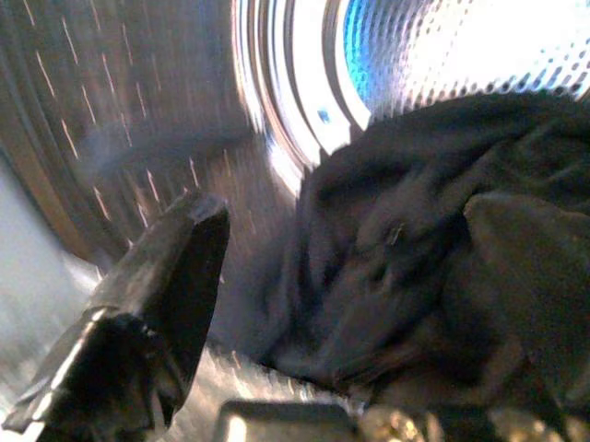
**Question:** what is distance between the shiny perforated drum at <442, 46> and the surface at <422, 73>
Options: 8.0 centimetres | 3.8 centimetres
**Answer:** 3.8 centimetres

**Question:** what is distance between the surface at <94, 40> and the surface at <165, 332>
Options: 88.3 centimetres | 29.8 centimetres | 42.8 centimetres | 61.4 centimetres
**Answer:** 42.8 centimetres

**Question:** what is distance between the surface at <210, 123> and the surface at <227, 79>
Options: 12.1 centimetres | 7.0 centimetres
**Answer:** 7.0 centimetres

**Question:** what is distance between the surface at <299, 57> and the surface at <283, 414>
Options: 85.0 centimetres | 36.2 centimetres | 55.4 centimetres
**Answer:** 55.4 centimetres

**Question:** Depth estimate for the shiny perforated drum at <442, 46>, please.
Options: 46.8 centimetres | 73.8 centimetres | 29.6 centimetres
**Answer:** 46.8 centimetres

**Question:** Is the surface at <227, 79> nearer than 25 centimetres to the camera or not?
Options: Yes | No
**Answer:** No

**Question:** camera to the surface at <283, 414> distance pls
Options: 10.7 centimetres | 5.2 centimetres
**Answer:** 5.2 centimetres

**Question:** Estimate how far from the lens the surface at <165, 332> is.
Options: 3.0 centimetres | 6.1 centimetres | 1.5 centimetres
**Answer:** 6.1 centimetres

